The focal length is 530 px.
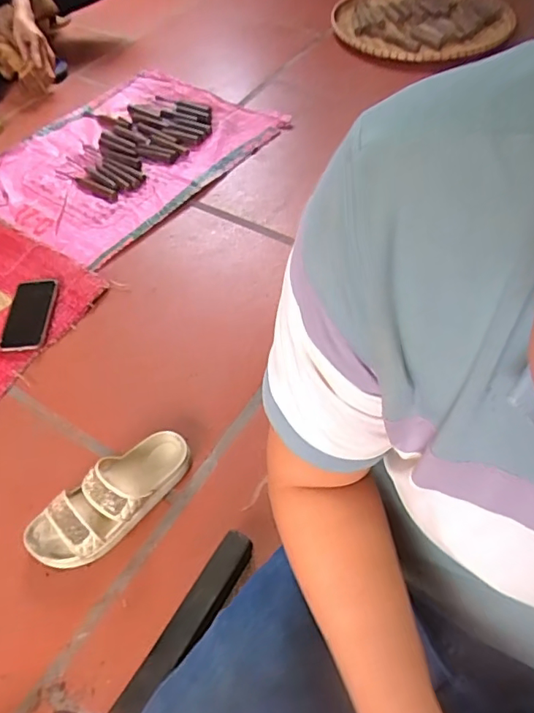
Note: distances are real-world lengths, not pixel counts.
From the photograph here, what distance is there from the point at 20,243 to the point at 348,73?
34.47 inches

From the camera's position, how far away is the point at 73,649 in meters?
0.623

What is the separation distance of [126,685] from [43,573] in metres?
0.183

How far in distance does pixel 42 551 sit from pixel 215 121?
0.959 metres

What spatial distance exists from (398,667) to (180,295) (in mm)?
725

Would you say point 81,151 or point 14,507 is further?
point 81,151

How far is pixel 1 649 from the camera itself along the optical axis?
0.630 m

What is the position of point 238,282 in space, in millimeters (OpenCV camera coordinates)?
(-51, -132, 941)

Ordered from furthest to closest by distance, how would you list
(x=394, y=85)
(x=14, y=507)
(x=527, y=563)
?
(x=394, y=85), (x=14, y=507), (x=527, y=563)

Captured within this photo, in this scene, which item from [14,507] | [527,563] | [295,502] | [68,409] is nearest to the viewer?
[527,563]

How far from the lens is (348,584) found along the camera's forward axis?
0.336 metres

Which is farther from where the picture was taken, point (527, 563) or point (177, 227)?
point (177, 227)

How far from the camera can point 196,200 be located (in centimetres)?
107.5

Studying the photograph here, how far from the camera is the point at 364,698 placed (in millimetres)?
307

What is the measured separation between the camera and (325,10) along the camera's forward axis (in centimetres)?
162.8

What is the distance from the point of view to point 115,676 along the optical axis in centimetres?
60.0

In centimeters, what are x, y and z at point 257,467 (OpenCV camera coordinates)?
(-1.3, 15.2, 72.7)

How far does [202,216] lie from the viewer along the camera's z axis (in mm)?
1050

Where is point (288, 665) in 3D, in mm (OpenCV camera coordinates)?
(15, 211, 364)

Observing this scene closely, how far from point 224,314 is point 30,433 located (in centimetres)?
35.3

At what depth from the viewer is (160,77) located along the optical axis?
1.314 metres

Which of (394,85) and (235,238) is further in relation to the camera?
(394,85)

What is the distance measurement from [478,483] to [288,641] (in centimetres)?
20.2
